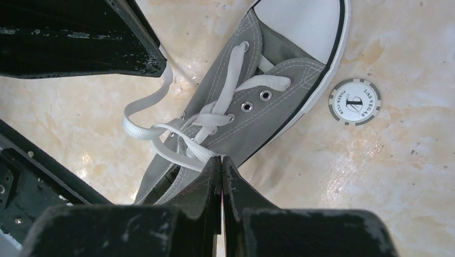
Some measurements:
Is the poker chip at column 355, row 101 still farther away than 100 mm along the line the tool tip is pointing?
No
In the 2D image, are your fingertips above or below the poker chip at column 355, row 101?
Below
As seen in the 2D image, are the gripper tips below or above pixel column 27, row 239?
Above
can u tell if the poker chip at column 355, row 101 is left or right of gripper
right
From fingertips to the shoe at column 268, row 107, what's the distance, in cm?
6.1
